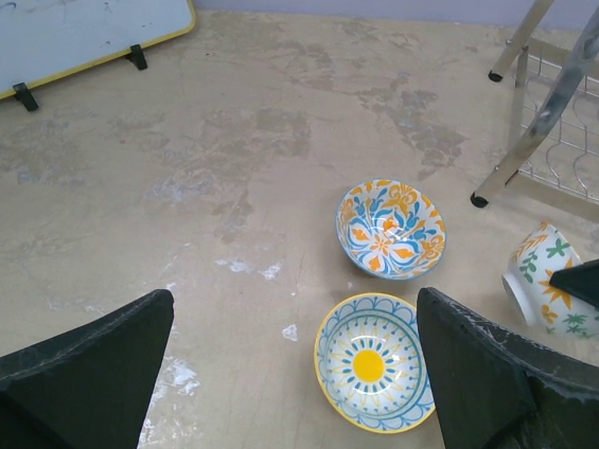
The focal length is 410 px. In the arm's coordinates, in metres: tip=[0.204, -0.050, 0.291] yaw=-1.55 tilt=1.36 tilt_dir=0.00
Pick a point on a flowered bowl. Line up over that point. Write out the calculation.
Flowered bowl: pixel (369, 362)
Spot straight below the gripper: (263, 403)
Error right in the image ≈ 0.102 m
Error up in the image ≈ 0.038 m
Image right, in the arm's axes = (cos(yaw), sin(yaw)) = (cos(-1.55), sin(-1.55)) = (0.021, -1.000)
Image up, in the arm's axes = (-sin(yaw), cos(yaw)) = (1.000, 0.021)
Move = error right × image right + error up × image up = 0.102 × (0.021, -1.000) + 0.038 × (1.000, 0.021) = (0.040, -0.101) m
Target = tip + move = (0.204, -0.050) + (0.040, -0.101) = (0.244, -0.151) m
Length of the move = √(0.040² + (-0.101)²) = 0.109 m
Lined up to begin with (within 0.02 m)? 0.109 ≥ 0.02, so no
